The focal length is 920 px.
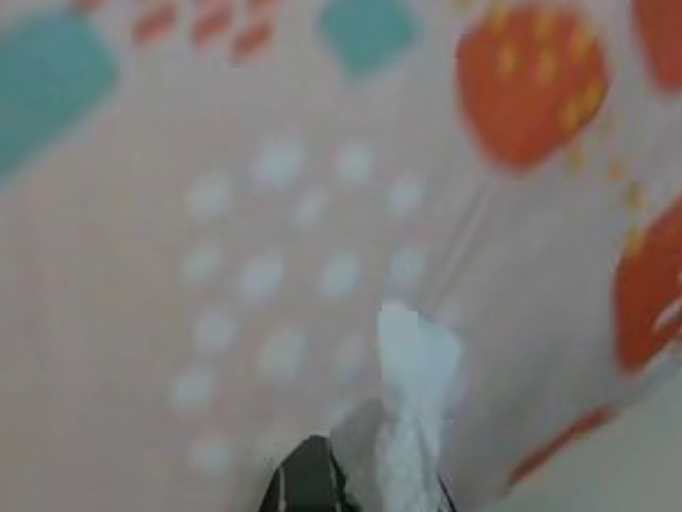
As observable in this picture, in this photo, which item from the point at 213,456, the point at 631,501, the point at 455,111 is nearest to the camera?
the point at 213,456

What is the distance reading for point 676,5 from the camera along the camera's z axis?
0.186 metres

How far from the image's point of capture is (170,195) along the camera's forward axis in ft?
0.467

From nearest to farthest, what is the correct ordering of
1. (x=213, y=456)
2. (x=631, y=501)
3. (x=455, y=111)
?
(x=213, y=456) → (x=455, y=111) → (x=631, y=501)

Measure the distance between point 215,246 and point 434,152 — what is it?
1.61 inches

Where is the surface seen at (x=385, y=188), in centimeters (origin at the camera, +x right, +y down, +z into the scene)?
(0.7, -1.1, 15.1)

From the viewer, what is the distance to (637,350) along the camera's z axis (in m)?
0.184

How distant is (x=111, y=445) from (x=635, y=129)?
0.366ft

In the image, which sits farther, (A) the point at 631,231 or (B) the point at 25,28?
(A) the point at 631,231

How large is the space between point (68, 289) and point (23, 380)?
16 mm

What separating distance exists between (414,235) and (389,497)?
76mm

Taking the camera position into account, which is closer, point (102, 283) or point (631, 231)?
point (102, 283)

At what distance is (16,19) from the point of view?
0.485 feet

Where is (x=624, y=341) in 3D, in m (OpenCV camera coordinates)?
(0.055, 0.017, 0.180)

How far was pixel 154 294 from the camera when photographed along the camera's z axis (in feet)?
0.456

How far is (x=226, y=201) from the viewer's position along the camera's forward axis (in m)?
0.143

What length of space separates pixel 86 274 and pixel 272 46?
0.157 ft

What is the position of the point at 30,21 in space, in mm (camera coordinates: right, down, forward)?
(-50, -38, 148)

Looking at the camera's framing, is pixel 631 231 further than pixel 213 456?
Yes

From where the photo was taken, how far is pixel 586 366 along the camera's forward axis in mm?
177

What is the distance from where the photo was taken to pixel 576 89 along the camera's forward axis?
0.171 metres

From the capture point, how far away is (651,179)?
7.03 inches

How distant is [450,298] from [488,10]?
52 millimetres
